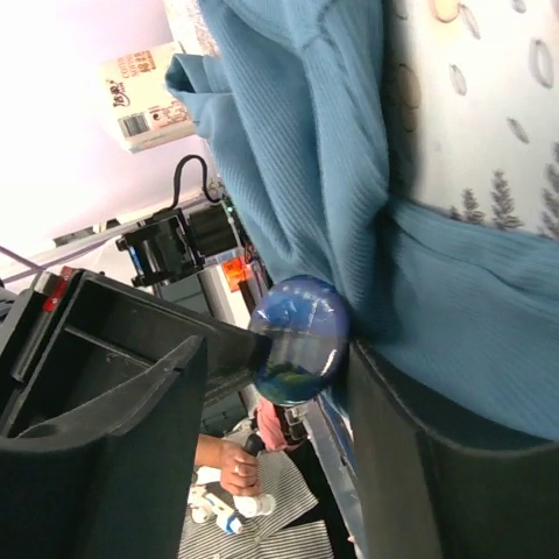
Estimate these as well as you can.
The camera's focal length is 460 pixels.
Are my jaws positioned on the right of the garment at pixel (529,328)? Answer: no
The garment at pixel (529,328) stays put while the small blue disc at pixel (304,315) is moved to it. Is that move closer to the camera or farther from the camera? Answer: closer
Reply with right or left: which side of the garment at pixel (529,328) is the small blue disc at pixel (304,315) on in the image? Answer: left
